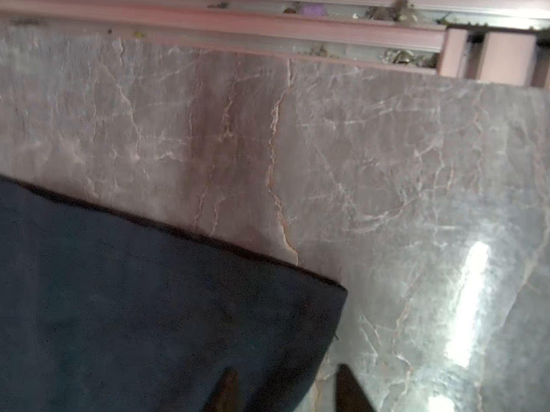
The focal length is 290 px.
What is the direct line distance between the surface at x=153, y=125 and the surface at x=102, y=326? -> 11.2 cm.
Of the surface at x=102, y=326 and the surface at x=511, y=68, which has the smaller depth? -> The surface at x=511, y=68.
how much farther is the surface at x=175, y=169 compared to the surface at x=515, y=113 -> 4.3 cm.
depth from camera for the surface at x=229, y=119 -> 16.2 cm.
